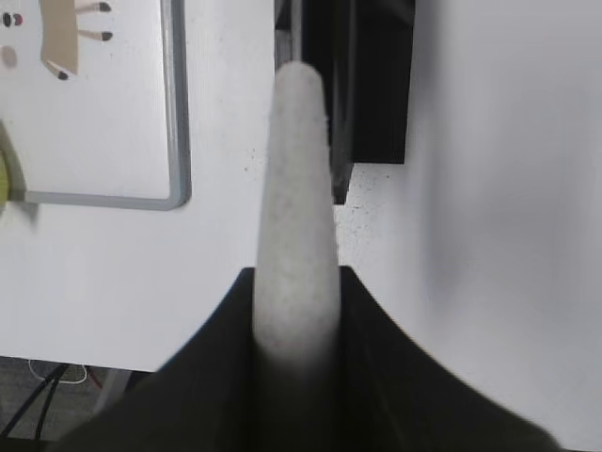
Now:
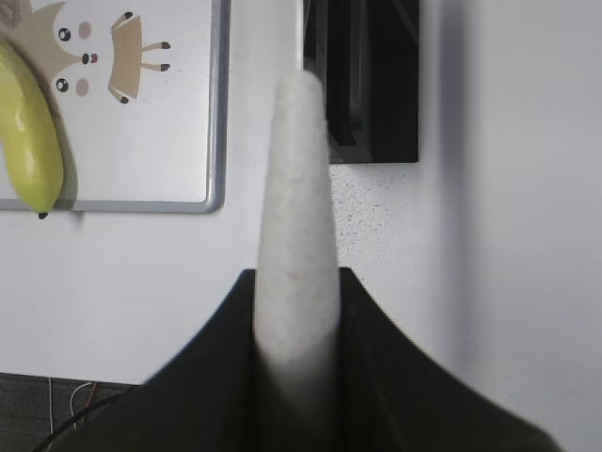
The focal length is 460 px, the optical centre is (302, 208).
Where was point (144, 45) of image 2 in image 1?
[78, 6]
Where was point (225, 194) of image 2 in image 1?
[191, 189]
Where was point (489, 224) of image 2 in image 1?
[474, 231]
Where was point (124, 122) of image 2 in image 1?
[66, 103]
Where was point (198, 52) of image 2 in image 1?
[145, 18]
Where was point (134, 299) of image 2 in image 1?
[102, 291]
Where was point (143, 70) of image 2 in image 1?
[81, 38]
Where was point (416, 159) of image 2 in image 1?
[402, 160]
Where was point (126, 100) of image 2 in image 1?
[65, 76]
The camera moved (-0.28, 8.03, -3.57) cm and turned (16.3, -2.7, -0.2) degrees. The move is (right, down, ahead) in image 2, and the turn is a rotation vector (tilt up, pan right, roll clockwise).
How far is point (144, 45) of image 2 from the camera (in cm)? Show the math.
Same point in image 1: (78, 6)
Lens distortion: small
With the camera's turn undone = (78, 6) rotated by (-16.3, 2.7, 0.2) degrees = (120, 150)
Disparity in y = 150 - 45 = 105 px
Pixels from centre = 150 - 208 = -58 px
Depth = (focal length * move down - pixels from centre * move ahead) / disparity = (460 * 8.03 - (-58) * (-3.57)) / 105 = (3693.8 - 207.06) / 105 = 3486.74 / 105 = 33.2 cm
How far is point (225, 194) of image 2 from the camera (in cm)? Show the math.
Same point in image 1: (191, 189)
Lens distortion: small
With the camera's turn undone = (191, 189) rotated by (-16.3, 2.7, 0.2) degrees = (211, 321)
Disparity in y = 321 - 194 = 127 px
Pixels from centre = 321 - 208 = 113 px
Depth = (focal length * move down - pixels from centre * move ahead) / disparity = (460 * 8.03 - 113 * (-3.57)) / 127 = (3693.8 - (-403.41)) / 127 = 4097.21 / 127 = 32.3 cm
